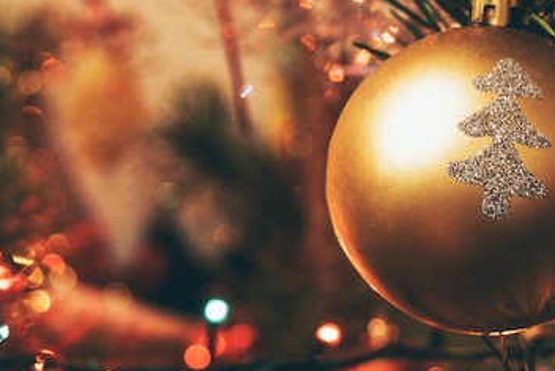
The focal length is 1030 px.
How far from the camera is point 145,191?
124 cm

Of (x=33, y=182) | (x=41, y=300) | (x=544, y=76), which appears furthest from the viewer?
(x=33, y=182)

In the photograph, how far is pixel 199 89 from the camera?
109 centimetres

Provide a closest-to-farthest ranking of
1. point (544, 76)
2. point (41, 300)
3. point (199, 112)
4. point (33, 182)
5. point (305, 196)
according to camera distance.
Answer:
point (544, 76)
point (41, 300)
point (33, 182)
point (305, 196)
point (199, 112)

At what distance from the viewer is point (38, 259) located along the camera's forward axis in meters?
0.59

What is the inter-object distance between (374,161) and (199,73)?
98 centimetres

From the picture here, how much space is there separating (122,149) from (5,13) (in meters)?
0.19

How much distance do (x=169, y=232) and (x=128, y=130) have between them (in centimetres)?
13

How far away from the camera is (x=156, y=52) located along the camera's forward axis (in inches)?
49.6

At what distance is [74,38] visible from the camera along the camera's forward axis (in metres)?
1.07

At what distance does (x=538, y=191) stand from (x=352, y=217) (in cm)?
5

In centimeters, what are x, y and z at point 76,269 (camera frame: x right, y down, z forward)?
(-19, 8, 99)

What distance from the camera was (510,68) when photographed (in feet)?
0.85

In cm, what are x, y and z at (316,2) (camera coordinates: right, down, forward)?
(2, -9, 52)

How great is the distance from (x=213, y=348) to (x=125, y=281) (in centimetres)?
62

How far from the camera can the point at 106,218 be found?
126 cm

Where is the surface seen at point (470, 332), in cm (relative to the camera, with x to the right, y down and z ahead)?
(5, 4, 29)

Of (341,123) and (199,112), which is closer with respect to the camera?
(341,123)

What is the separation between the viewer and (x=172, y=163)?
1.09 m

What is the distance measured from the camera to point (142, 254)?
1.15m

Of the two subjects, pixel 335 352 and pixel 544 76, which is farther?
pixel 335 352

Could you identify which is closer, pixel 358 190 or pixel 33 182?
pixel 358 190

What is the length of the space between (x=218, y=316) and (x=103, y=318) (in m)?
0.29
